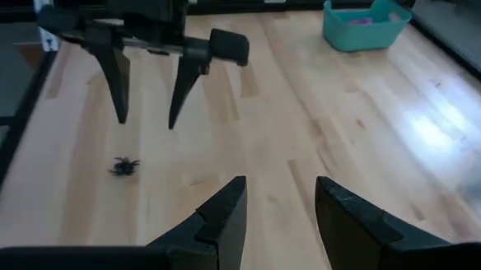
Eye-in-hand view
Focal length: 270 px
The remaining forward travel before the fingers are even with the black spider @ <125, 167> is nineteen centimetres.
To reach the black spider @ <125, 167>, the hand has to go left.
